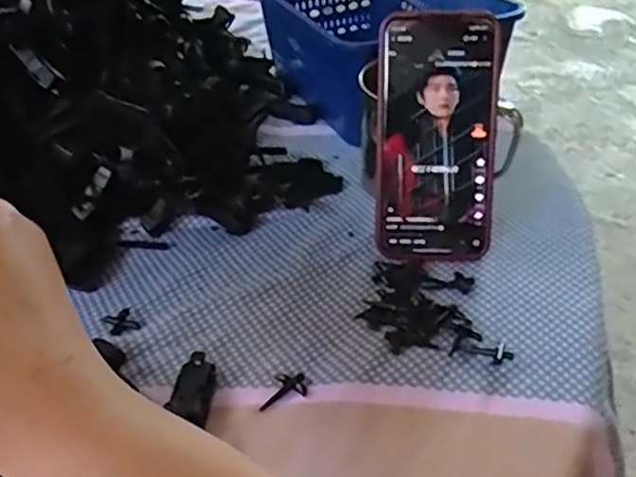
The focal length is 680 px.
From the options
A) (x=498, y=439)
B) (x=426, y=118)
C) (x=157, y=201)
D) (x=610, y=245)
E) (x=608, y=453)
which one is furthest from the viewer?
(x=610, y=245)

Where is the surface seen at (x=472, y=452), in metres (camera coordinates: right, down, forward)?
(0.077, 0.106, 0.341)

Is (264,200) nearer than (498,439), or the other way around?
(498,439)

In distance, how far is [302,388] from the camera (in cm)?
37.3

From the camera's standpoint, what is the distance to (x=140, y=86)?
1.888 ft

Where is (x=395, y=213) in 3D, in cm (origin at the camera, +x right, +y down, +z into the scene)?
(5.2, -1.7, 46.3)

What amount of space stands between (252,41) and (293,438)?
1.962 ft

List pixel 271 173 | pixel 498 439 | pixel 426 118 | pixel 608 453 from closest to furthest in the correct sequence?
pixel 498 439 < pixel 608 453 < pixel 426 118 < pixel 271 173

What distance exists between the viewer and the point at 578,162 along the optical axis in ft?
7.206

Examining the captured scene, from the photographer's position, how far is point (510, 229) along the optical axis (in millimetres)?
492

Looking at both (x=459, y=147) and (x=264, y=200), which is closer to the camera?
(x=459, y=147)

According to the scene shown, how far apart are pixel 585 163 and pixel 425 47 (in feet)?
6.278

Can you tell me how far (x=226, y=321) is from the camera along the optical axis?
0.427 m

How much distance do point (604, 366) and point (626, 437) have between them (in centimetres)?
104.3

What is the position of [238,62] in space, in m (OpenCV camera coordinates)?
(-0.085, -0.187, 0.723)

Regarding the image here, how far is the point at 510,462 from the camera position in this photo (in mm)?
336

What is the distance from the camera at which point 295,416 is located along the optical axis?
0.359 meters

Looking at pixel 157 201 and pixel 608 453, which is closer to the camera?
pixel 608 453

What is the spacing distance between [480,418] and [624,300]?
1432mm

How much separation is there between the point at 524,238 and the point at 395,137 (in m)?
0.121

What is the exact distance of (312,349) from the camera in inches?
15.82

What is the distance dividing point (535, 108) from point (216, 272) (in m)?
2.246

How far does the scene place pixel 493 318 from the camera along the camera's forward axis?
1.368 ft
